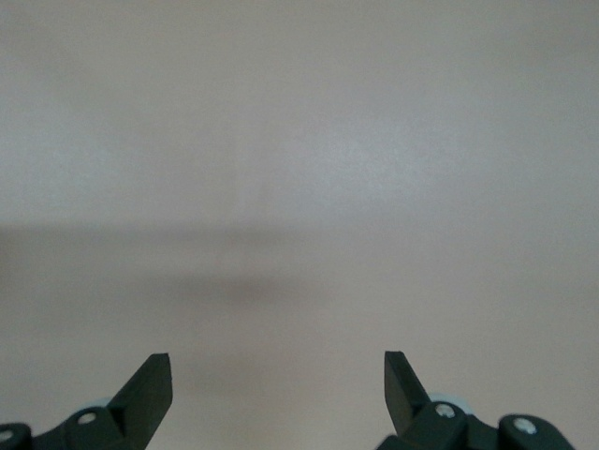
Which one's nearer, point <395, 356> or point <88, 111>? Point <395, 356> is closest.
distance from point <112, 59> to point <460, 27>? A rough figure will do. Straight line: 521 millimetres.
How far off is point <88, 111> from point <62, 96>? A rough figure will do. roughly 46 millimetres
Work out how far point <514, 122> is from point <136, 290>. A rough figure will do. I'd say 641 millimetres.
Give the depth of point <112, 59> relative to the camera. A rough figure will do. 544 millimetres.
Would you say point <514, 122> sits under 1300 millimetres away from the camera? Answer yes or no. Yes.
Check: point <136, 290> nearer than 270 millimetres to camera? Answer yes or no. No.
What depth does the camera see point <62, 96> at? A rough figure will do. Somewhere near 552 millimetres.
